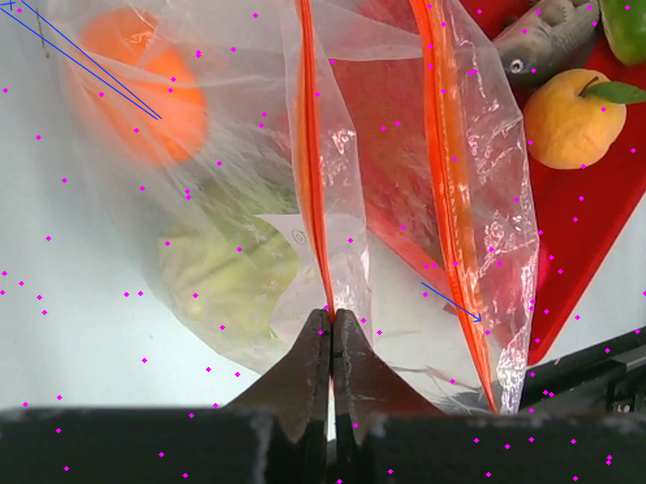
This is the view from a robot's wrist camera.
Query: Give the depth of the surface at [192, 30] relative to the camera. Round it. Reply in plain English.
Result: The image puts the surface at [192, 30] at a depth of 30 cm.
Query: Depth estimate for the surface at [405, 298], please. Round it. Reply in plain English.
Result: The camera is separated from the surface at [405, 298] by 42 cm.
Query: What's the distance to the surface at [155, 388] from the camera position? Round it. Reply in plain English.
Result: The estimated depth of the surface at [155, 388] from the camera is 34 cm.
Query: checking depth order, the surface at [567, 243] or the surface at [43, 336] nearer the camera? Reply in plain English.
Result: Of the surface at [43, 336] and the surface at [567, 243], the one nearer the lens is the surface at [43, 336].
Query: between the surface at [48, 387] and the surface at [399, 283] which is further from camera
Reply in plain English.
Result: As for the surface at [48, 387] and the surface at [399, 283], the farther away is the surface at [399, 283].
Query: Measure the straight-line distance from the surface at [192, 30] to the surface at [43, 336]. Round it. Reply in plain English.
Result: The actual distance between the surface at [192, 30] and the surface at [43, 336] is close to 20 cm.
